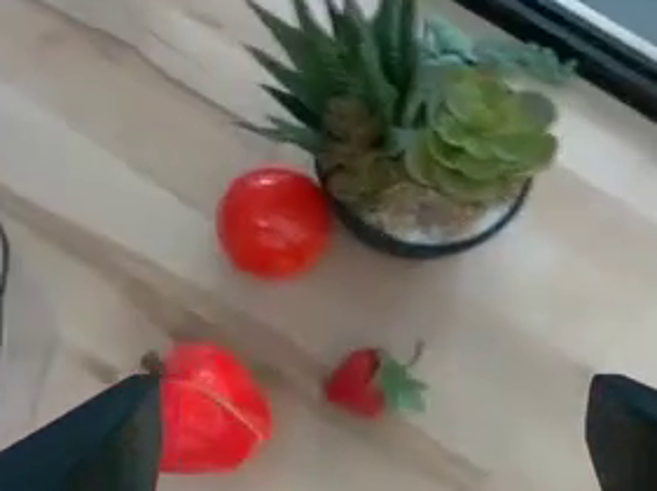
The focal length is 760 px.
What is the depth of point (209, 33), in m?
0.42
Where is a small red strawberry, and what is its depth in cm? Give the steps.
Location: (370, 384)
Edges: (323, 386), (416, 379)
Apparent size = √((416 − 323)² + (386 − 379)²) = 93 px
True size ≈ 4.5 cm
Depth = focal length × true size / apparent size = 760 × 4.5 / 93 = 36.8 cm
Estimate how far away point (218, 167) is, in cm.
40.1
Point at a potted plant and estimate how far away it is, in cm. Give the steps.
Location: (429, 139)
Edges: (277, 43), (529, 189)
Apparent size = √((529 − 277)² + (189 − 43)²) = 291 px
True size ≈ 12.7 cm
Depth = focal length × true size / apparent size = 760 × 12.7 / 291 = 33.2 cm
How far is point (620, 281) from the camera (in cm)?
39.8
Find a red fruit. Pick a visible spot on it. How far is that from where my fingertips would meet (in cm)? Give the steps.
Where the fingertips would meet: at (398, 409), depth ≈ 10.9 cm
Red fruit: at (272, 209), depth ≈ 35.4 cm
Forward = object depth − fingertip depth = 35.4 − 10.9 = 24.5 cm
Right of the fingertips ≈ -3.5 cm
Down from the fingertips ≈ -5.1 cm
Total distance = √(forward² + right² + down²) = √(24.5² + (-3.5)² + (-5.1)²) = 25.3 cm
